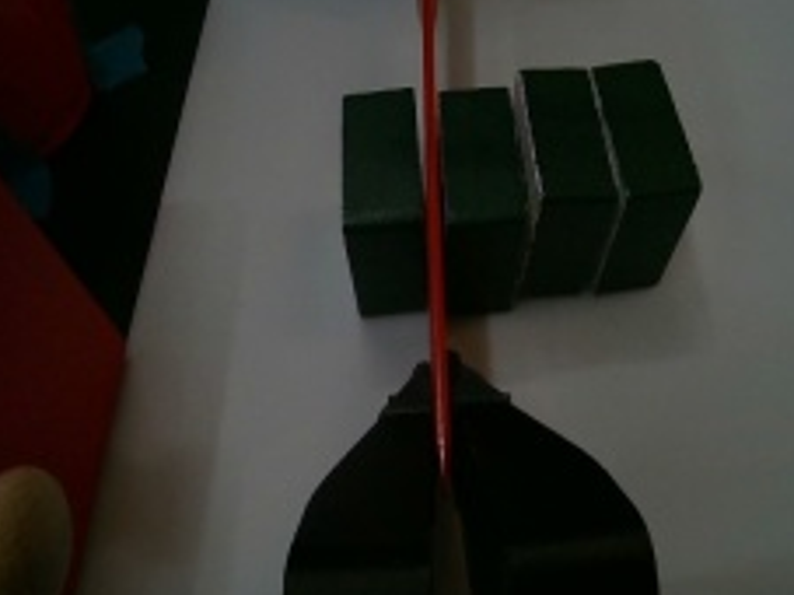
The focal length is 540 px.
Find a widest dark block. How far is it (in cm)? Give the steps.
Location: (383, 155)
Opposite edges: (346, 203), (422, 199)
Span in pixels = √((422 - 346)² + (203 - 199)²) = 76 px
Physical span ≈ 2.0 cm
Distance from the camera = focal length · physical span / span in pixels = 540 · 2.0 / 76 = 14.2 cm
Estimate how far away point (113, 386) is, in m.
0.158
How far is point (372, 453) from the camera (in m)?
0.097
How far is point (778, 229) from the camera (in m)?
0.176
